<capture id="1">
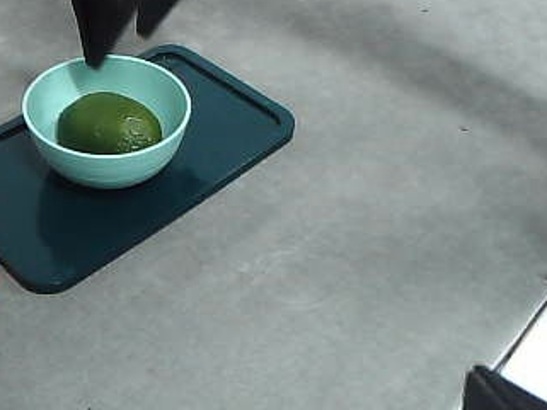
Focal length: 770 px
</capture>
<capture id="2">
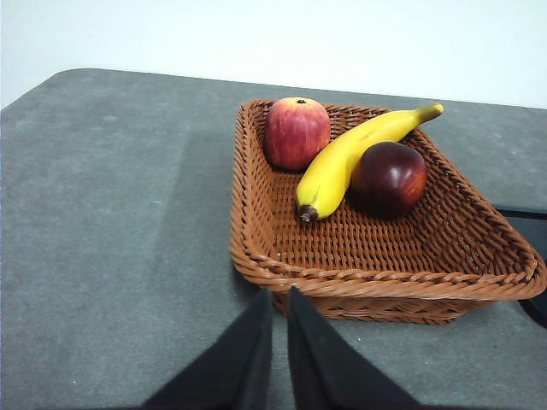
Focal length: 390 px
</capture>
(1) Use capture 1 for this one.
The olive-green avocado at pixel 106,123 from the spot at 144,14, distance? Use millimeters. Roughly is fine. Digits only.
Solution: 92
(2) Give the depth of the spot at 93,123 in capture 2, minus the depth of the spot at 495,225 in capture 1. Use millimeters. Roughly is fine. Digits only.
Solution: -100
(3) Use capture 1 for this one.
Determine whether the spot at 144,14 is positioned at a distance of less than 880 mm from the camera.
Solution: Yes
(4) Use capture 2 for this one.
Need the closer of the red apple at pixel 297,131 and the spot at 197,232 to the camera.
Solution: spot at 197,232
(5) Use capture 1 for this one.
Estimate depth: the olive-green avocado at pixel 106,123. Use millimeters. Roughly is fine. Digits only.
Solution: 550
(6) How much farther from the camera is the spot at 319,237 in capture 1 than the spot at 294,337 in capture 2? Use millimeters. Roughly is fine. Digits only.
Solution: 457
